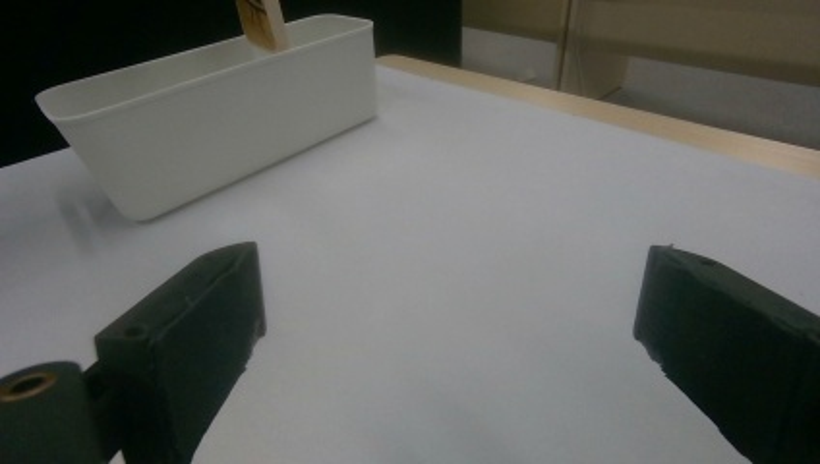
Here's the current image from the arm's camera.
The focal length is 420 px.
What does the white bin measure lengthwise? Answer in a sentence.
The physical length of the white bin comes to roughly 0.255 m.
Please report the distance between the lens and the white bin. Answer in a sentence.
The white bin sits 0.319 m from the camera.
